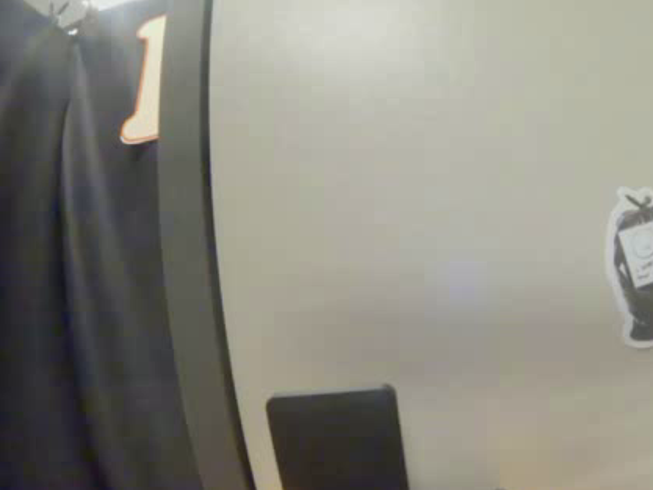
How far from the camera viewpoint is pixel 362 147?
0.477 ft

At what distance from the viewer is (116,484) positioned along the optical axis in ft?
2.468

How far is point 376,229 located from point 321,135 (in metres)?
0.036

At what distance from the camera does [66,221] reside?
2.813 ft

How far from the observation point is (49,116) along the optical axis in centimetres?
88.3

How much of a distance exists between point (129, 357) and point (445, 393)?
76.1 cm

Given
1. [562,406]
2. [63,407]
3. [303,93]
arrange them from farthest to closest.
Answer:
[63,407] > [303,93] > [562,406]

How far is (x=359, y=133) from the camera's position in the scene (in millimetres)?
146

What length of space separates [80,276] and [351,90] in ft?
2.686

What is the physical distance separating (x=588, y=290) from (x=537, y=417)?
0.144ft

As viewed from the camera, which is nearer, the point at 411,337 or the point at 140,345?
the point at 411,337

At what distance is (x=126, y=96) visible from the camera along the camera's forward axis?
0.900 meters

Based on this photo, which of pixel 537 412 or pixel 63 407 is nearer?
pixel 537 412

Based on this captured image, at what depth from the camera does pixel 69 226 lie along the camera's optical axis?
0.853m

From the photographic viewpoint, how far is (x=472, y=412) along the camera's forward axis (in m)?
0.130

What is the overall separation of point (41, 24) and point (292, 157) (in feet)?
3.517

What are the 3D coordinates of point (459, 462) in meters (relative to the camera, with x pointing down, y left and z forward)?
(0.070, -0.036, 0.128)

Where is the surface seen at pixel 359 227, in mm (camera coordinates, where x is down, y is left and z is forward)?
(-6, -9, 143)

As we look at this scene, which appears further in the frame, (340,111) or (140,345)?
(140,345)

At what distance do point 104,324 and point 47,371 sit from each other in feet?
0.457

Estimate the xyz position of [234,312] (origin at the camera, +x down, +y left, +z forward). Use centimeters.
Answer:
(2.2, 2.7, 14.5)

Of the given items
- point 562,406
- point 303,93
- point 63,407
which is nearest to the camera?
point 562,406

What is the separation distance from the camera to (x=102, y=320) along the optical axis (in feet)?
2.643
